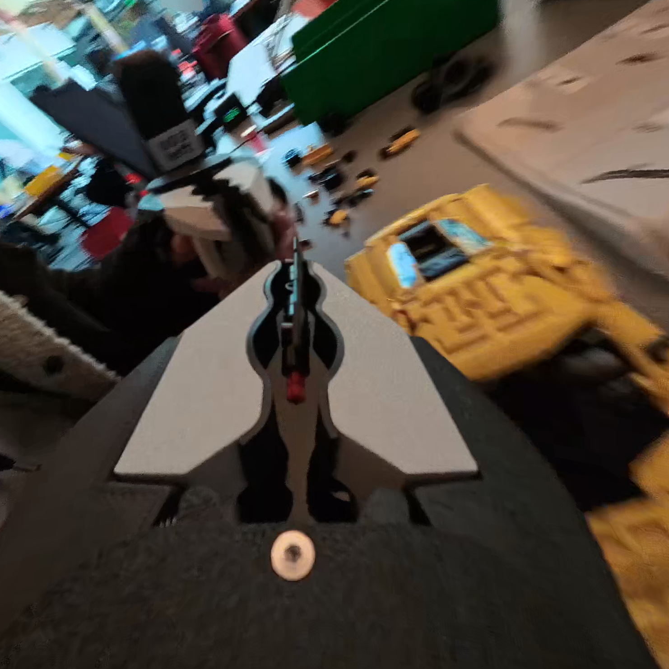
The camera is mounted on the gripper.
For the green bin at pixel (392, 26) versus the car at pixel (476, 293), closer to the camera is the car.
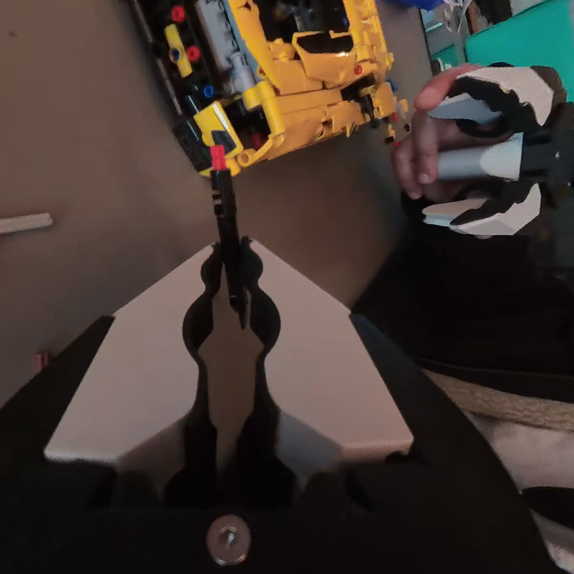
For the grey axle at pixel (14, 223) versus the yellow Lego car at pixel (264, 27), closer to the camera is the grey axle.
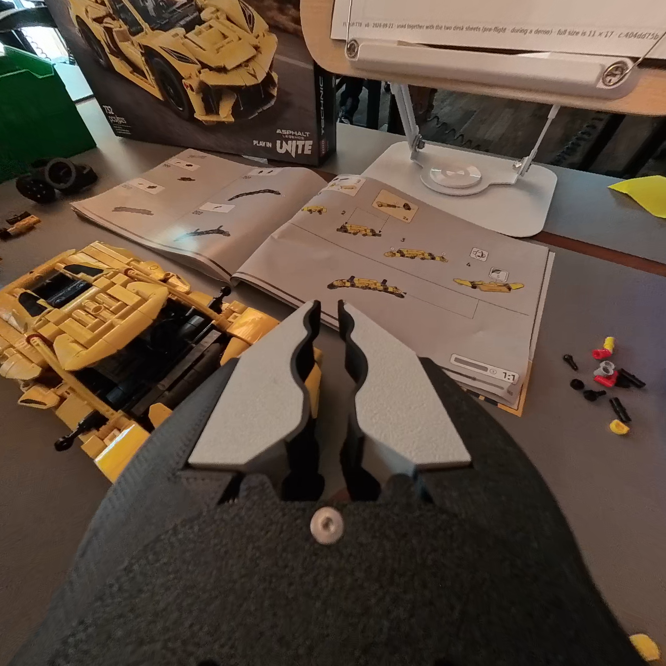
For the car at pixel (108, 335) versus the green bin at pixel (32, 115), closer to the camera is the car.
